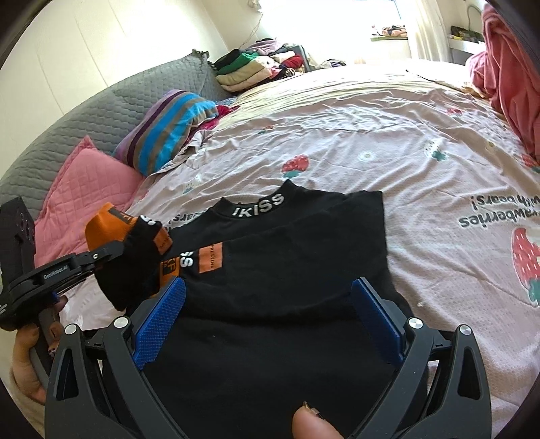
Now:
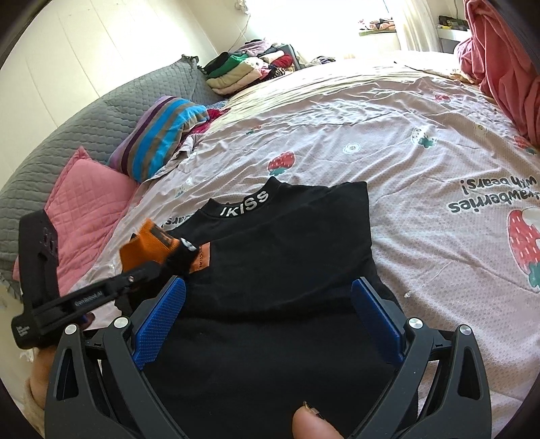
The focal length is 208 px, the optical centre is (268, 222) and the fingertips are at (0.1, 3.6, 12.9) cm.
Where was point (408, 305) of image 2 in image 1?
[420, 313]
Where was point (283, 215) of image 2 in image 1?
[300, 220]
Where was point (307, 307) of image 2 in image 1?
[325, 313]
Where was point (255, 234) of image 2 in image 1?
[270, 237]
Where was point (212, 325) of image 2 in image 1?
[226, 327]
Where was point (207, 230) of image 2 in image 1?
[218, 229]
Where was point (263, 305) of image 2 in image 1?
[280, 310]
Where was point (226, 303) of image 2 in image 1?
[241, 305]
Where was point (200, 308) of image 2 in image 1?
[213, 310]
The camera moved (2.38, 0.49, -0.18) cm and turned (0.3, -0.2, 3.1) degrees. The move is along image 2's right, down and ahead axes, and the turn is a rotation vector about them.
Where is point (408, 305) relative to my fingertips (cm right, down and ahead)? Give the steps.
Same point in image 1: (420, 313)
Lens distortion: too large to triangulate
Depth: about 13.9 cm
Right of the camera: about 12.2 cm
Down from the camera: about 7.2 cm
From the fingertips = (right, down, depth) - fingertips = (12.2, 7.2, 13.9) - (0.1, 3.6, 12.9) = (12.1, 3.6, 1.0) cm
Between the fingers? no
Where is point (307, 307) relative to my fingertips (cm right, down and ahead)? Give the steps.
Same point in image 1: (325, 313)
Lens distortion: too large to triangulate
Depth: about 18.7 cm
Right of the camera: about 3.8 cm
Down from the camera: about 8.3 cm
From the fingertips = (right, down, depth) - fingertips = (3.8, 8.3, 18.7) - (0.1, 3.6, 12.9) = (3.7, 4.7, 5.8) cm
Between the fingers? no
